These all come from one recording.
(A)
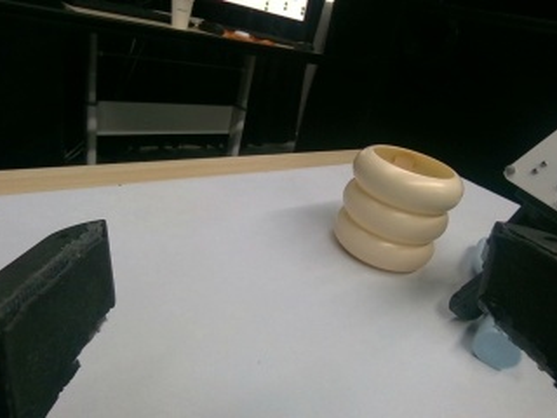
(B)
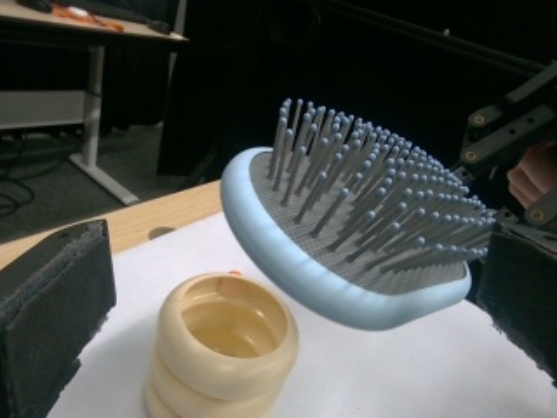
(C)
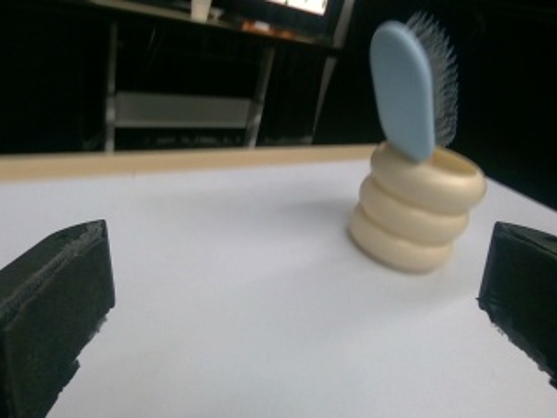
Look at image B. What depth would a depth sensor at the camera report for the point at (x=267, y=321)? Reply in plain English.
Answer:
Maybe 29.4 centimeters.
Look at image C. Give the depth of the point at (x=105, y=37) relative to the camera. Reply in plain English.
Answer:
139.7 centimeters from the camera.
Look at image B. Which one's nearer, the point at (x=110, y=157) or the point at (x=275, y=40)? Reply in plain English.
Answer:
It looks like the point at (x=275, y=40) is nearer.
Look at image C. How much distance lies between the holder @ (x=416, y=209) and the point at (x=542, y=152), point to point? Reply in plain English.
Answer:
I'd say 120.9 centimeters.
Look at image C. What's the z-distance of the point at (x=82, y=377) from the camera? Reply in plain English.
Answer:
About 19.6 centimeters.
